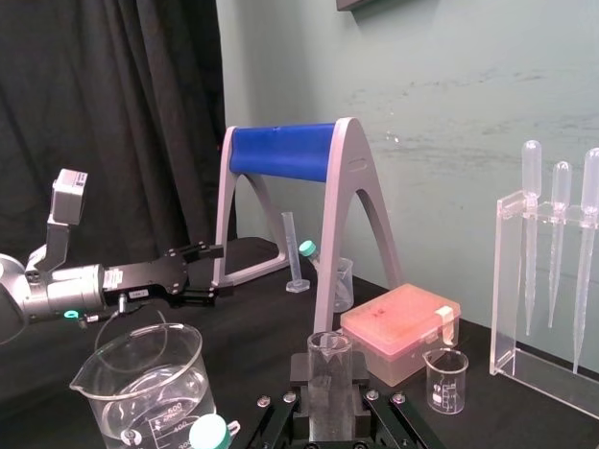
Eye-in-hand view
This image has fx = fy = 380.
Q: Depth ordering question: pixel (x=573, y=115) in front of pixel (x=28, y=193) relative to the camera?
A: yes
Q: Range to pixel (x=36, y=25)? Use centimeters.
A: 103.7
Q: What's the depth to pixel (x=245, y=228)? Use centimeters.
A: 167.7
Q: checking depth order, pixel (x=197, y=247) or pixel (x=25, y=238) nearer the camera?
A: pixel (x=197, y=247)
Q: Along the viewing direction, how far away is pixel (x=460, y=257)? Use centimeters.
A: 79.3
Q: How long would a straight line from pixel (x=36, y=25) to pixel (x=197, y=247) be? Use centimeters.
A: 94.9
